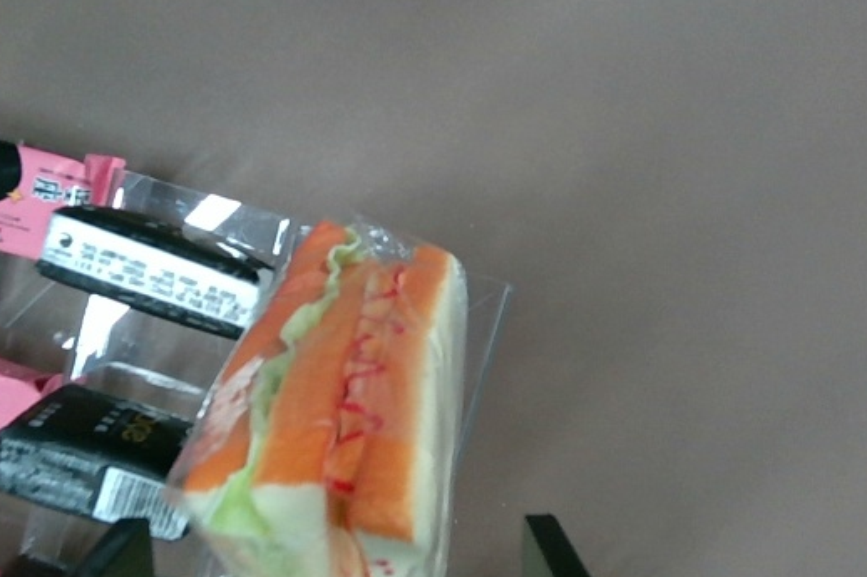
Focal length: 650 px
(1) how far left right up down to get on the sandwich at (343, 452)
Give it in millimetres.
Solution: right 3 millimeters / up 31 millimeters
